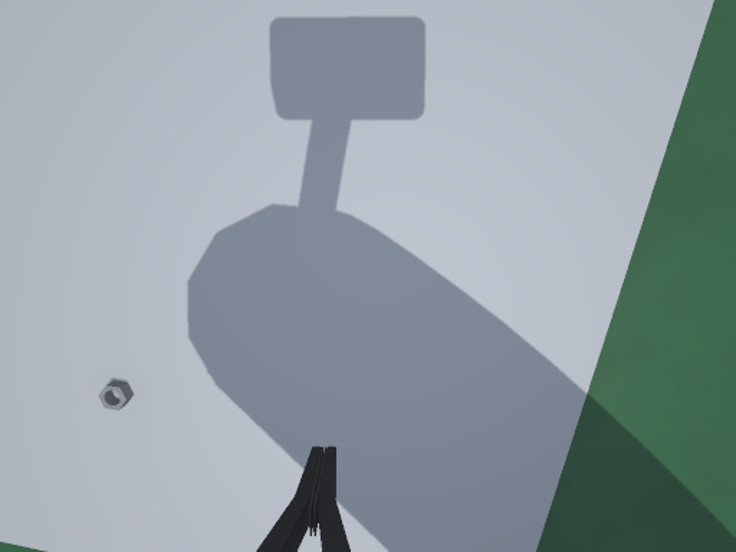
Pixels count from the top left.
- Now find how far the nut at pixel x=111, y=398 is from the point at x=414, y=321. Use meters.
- Looks like 0.166 metres.
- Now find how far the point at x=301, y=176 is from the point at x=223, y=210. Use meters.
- Looks like 0.043 metres.
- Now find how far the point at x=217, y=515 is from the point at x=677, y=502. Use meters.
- Looks like 0.254 metres.
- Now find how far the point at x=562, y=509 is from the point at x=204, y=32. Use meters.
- Looks like 0.307 metres.
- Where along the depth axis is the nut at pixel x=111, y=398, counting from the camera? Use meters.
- It's 0.209 metres away.
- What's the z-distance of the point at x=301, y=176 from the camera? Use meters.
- It's 0.193 metres away.
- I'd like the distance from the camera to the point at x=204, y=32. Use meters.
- It's about 0.185 metres away.
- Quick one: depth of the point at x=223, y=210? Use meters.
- Depth: 0.196 metres.
